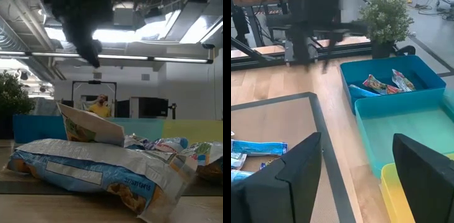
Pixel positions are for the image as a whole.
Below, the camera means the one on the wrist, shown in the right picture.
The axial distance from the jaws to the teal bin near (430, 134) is 0.33 meters.
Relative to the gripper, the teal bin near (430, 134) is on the right.
